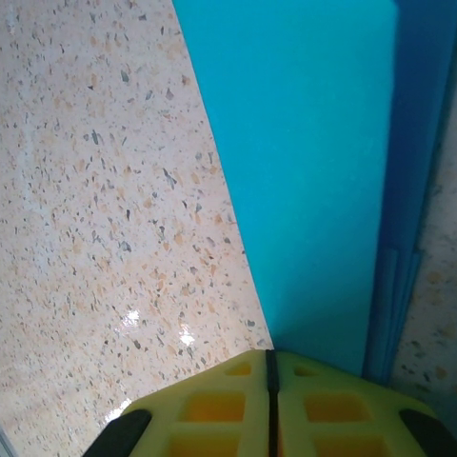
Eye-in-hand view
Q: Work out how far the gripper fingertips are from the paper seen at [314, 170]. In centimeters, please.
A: 5 centimeters
